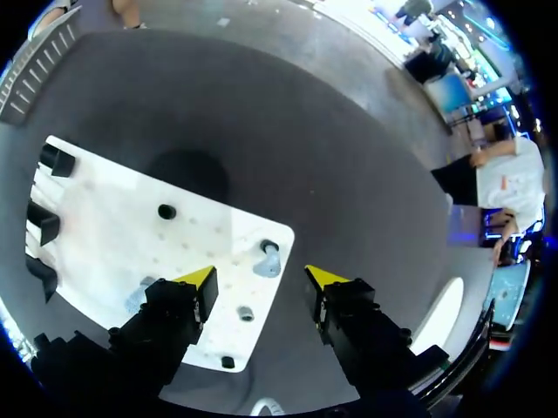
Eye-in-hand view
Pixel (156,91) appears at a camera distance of 12.6 centimeters.
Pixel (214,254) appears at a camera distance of 12.8 centimeters.
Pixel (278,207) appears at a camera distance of 14.8 centimeters.
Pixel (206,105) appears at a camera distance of 13.9 centimeters.
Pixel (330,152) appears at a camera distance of 16.5 centimeters.
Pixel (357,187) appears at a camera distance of 17.0 centimeters.
